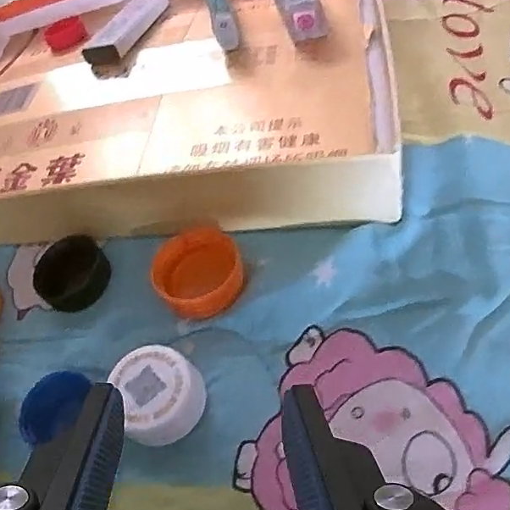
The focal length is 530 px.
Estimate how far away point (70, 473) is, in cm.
8.5
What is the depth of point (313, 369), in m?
0.154
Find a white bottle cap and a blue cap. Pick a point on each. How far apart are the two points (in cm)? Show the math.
White bottle cap: at (162, 387), depth: about 15.3 cm
Blue cap: at (53, 402), depth: about 16.5 cm
Offset in the image plane: about 3.9 cm
Depth offset = 16.5 - 15.3 = 1.2 cm
Distance = sqrt(offset in the image plane^2 + depth offset^2) = sqrt(3.9^2 + 1.2^2) = 4.1 cm
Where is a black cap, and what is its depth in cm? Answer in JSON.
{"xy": [72, 273], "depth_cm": 20.1}
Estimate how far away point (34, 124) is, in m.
0.284
